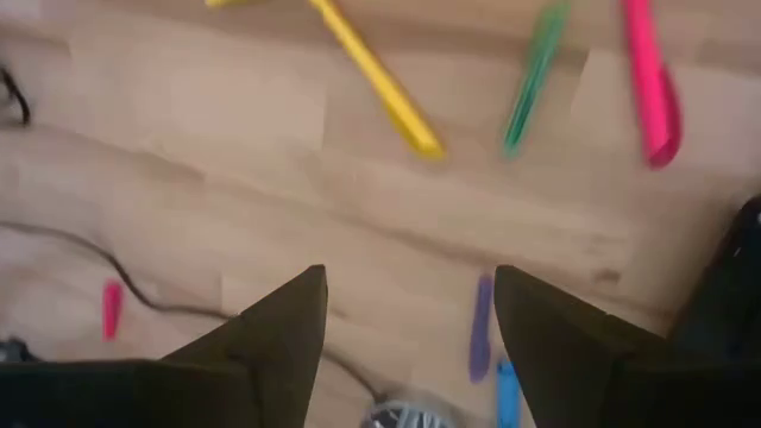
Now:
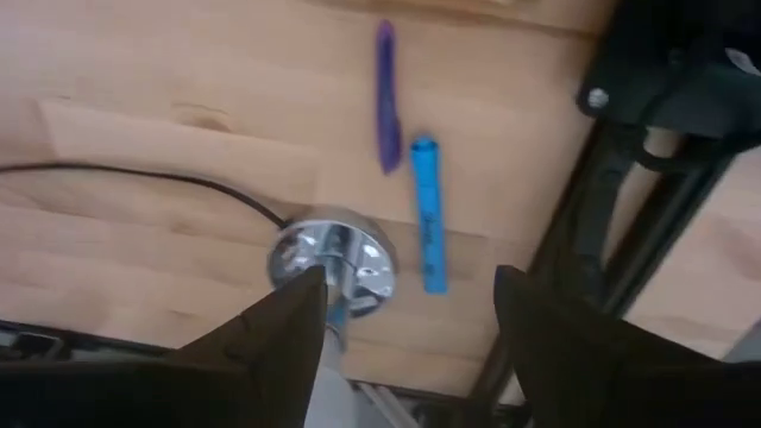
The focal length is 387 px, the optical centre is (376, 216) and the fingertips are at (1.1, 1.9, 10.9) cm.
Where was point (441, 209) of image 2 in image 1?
[519, 421]
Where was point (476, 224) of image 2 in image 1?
out of view
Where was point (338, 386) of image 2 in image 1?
out of view
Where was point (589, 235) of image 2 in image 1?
out of view
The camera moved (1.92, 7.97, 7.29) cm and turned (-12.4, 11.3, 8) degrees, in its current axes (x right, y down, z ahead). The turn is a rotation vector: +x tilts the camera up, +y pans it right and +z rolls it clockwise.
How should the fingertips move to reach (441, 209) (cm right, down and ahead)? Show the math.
Same point in image 1: (519, 421)
Lens distortion: small
With the camera's turn undone = (519, 421) rotated by (12.4, -11.3, -8) degrees = (448, 302)
Parallax in y = 302 - 209 = 93 px
Pixels from centre = 302 - 216 = 86 px
Depth = (focal length * move down - pixels from centre * move ahead) / parallax = (387 * 7.97 - 86 * 7.29) / 93 = (3084.39 - 626.94) / 93 = 2457.45 / 93 = 26.4 cm
Right of the camera = (x - centre x) * depth / focal length = (441 - 376) * 26.4 / 387 = 4.4 cm
Down from the camera = (y - centre y) * depth / focal length = (209 - 216) * 26.4 / 387 = -0.5 cm
Offset = (right, down, depth) - fingertips = (4.4, -0.5, 26.4) - (1.1, 1.9, 10.9) = (3.3, -2.4, 15.5) cm
If I closed now, would that point be between the fingertips? no
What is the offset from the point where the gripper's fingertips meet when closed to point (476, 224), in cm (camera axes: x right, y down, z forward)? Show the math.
Same point in image 1: out of view, so can't triangulate
Estimated depth ≈ 27.3 cm
Right of the camera = (x - centre x) * depth / focal length = (476 - 376) * 27.3 / 387 = 7.1 cm
Down from the camera = (y - centre y) * depth / focal length = (224 - 216) * 27.3 / 387 = 0.6 cm
Offset = (right, down, depth) - fingertips = (7.1, 0.6, 27.3) - (1.1, 1.9, 10.9) = (6.0, -1.3, 16.4) cm
If I closed now, would that point be between the fingertips? no
